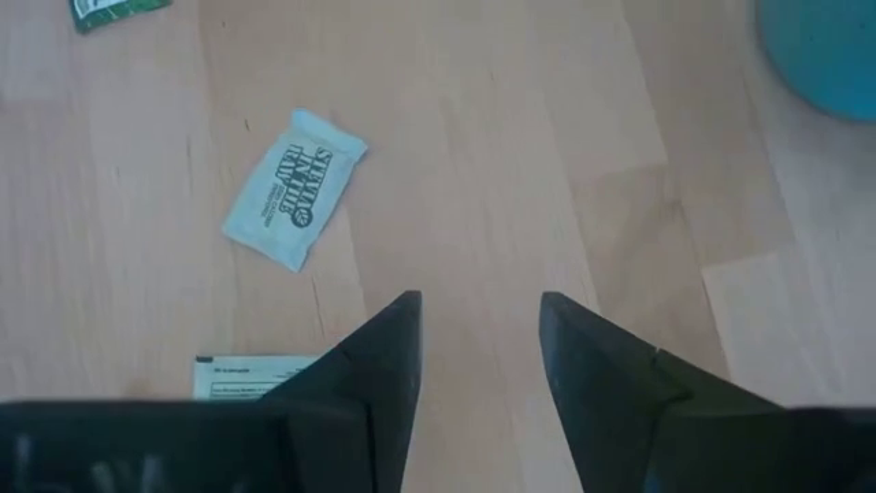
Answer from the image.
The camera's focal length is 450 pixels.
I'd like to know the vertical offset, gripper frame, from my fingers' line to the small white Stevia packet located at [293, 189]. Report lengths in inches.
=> up 0.6
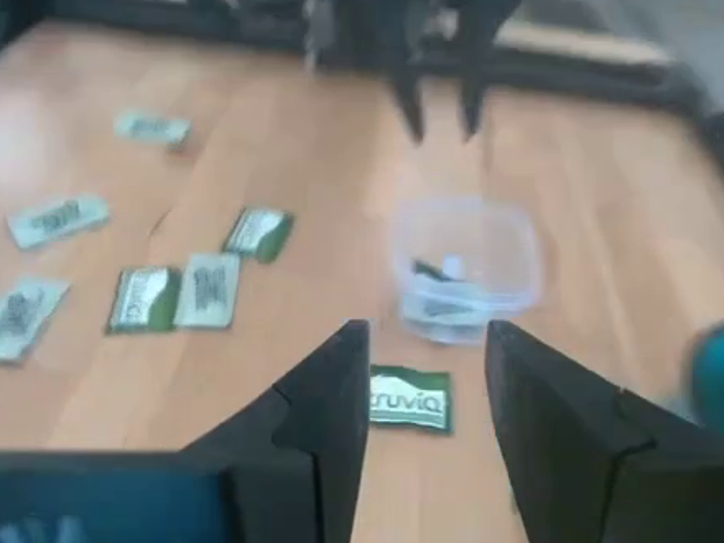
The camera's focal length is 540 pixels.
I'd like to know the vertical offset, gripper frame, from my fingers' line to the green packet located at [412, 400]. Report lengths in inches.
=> down 4.6
